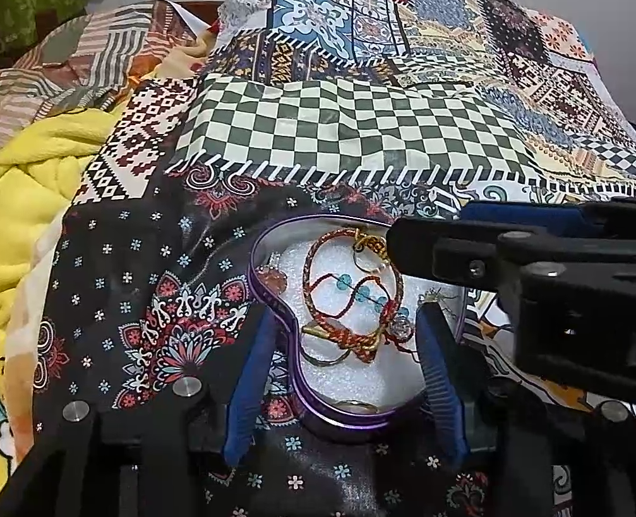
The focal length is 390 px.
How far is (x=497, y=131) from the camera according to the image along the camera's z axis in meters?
0.265

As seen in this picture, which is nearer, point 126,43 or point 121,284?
point 121,284

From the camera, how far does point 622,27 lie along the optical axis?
3.625ft

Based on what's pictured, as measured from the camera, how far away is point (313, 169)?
0.791 ft

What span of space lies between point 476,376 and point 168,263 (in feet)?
0.538

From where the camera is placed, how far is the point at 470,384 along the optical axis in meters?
0.084

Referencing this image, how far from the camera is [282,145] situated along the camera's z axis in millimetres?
248

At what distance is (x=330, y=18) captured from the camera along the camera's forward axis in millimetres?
479

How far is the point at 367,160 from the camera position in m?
0.245

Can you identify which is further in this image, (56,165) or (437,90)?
(437,90)

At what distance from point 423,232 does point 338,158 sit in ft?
0.473

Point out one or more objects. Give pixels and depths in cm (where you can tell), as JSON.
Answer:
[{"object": "red-gold braided bracelet", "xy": [352, 294]}, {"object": "bed", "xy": [357, 130], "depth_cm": 26.2}]

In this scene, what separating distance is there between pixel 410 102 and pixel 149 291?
0.235 metres

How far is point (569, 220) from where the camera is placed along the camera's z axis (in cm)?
11.0

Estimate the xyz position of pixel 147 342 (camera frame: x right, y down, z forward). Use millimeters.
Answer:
(-88, 45, 184)

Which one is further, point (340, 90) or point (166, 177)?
point (340, 90)

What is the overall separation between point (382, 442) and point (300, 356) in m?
0.051

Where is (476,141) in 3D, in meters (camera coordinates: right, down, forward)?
(0.113, -0.082, 0.252)
